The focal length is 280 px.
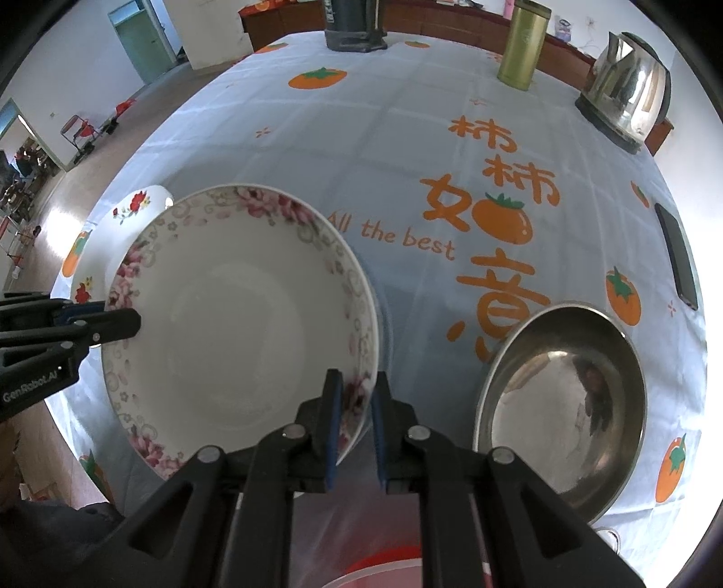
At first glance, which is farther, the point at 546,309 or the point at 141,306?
the point at 141,306

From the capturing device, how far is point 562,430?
14.1 cm

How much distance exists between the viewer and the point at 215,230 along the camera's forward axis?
0.147m

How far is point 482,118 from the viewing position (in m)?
0.250

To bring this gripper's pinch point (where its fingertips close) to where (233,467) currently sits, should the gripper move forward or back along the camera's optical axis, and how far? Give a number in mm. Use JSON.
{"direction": "back", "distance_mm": 65}

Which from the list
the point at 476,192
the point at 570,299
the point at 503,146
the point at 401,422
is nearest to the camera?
the point at 401,422

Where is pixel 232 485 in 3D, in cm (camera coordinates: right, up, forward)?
(-3.4, -4.9, 6.1)

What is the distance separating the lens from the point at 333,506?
0.465 ft

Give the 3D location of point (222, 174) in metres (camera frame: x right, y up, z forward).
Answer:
(-0.139, 0.143, 0.245)

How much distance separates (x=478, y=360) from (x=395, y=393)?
0.192 feet

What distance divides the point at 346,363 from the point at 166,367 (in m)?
0.119

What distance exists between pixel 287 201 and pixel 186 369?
0.388 feet

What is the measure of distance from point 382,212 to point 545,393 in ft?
0.589

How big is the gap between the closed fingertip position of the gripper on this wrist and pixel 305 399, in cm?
2.8

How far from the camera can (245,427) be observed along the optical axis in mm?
138

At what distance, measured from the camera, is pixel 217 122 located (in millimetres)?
292

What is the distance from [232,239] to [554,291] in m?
0.232

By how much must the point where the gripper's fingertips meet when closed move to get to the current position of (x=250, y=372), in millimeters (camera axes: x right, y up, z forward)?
(-59, 1, 16)

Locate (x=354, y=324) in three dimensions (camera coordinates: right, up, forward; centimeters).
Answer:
(0.0, -0.7, 12.7)

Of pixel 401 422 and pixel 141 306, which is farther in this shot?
pixel 141 306

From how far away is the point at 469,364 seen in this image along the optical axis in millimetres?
165

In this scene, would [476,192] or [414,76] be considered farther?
[414,76]

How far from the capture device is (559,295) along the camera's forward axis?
0.571 ft

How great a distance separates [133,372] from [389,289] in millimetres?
183

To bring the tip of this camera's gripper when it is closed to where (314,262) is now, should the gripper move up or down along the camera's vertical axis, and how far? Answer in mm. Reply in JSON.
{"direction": "up", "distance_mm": 61}

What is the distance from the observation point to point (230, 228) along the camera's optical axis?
147 mm

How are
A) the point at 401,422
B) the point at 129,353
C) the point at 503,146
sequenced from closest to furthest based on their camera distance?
the point at 401,422 < the point at 129,353 < the point at 503,146
